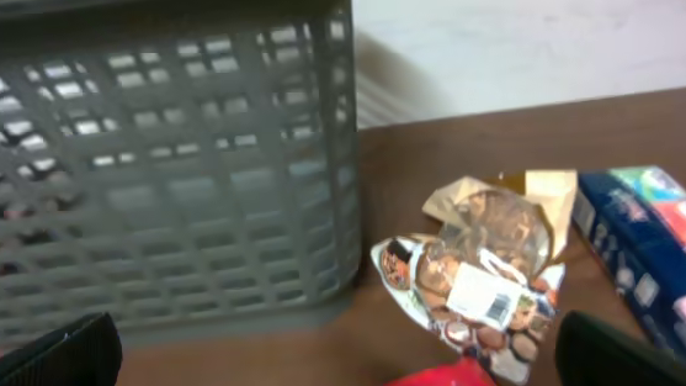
Prompt: Please report the distance between the lens and the spot at pixel (123, 126). Give it in millimetres. Format: JSON
Response: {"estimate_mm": 204}

Prompt: Please report the distance between the lens and the spot at pixel (33, 380). Give it in millimetres. Format: JSON
Response: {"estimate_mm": 70}

Prompt: Please report the distance between the lens and the spot at pixel (379, 106). Give it in millimetres. Format: JSON
Response: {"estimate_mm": 625}

Prompt: Please report the distance between the lens and the spot at pixel (292, 14). Give it in millimetres. Format: JSON
Response: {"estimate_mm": 182}

Prompt: Please report the distance between the lens and the spot at pixel (579, 170). Give it in millimetres. Format: JSON
Response: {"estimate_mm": 459}

Prompt: Please report the distance between the lens and the spot at pixel (650, 294). Give it in millimetres. Format: JSON
Response: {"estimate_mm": 271}

Prompt: Depth of the spot at pixel (402, 102) from the viewer? Give it in millimetres. Format: JSON
Response: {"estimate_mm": 622}

